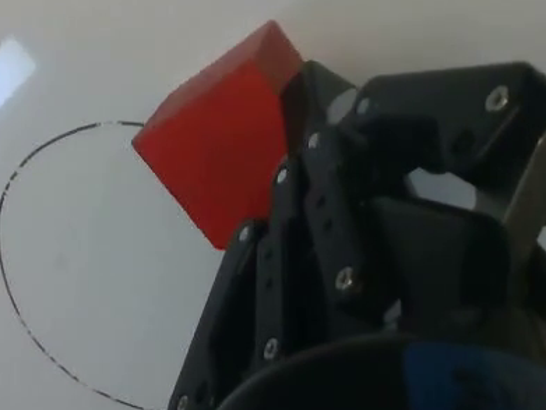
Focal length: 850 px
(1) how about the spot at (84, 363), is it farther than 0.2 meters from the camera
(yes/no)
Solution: yes
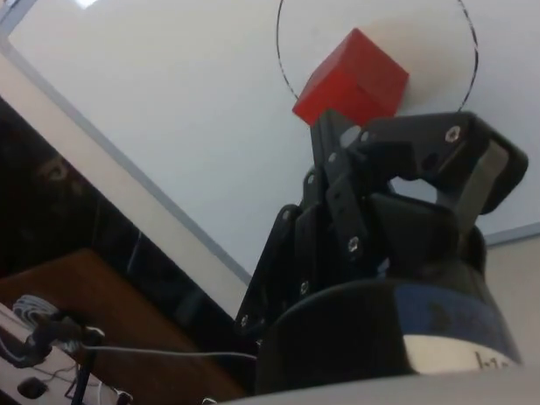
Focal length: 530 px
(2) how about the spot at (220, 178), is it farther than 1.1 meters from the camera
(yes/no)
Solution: no
